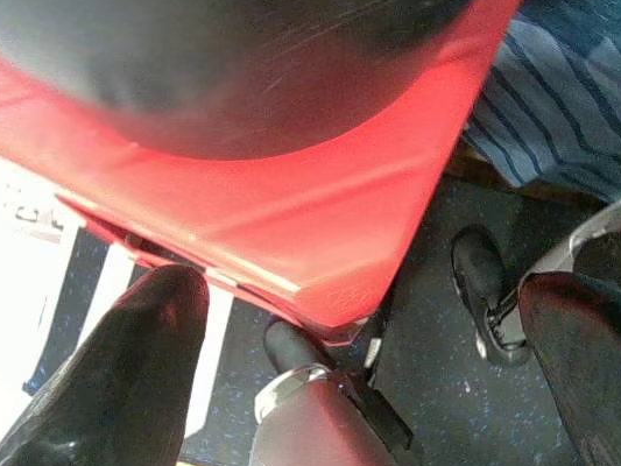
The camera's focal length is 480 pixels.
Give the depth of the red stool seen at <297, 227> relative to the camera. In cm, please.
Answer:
22.8 centimetres, roughly.
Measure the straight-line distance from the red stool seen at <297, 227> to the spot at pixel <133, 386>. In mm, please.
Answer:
Around 166 millimetres.
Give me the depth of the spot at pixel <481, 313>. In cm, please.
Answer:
Roughly 62.9 centimetres from the viewpoint.
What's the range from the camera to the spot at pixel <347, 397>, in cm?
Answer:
Maybe 29.1 centimetres.
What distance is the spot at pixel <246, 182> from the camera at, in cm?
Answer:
About 22.7 centimetres.
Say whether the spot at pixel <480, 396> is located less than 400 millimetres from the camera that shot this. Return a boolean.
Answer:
false
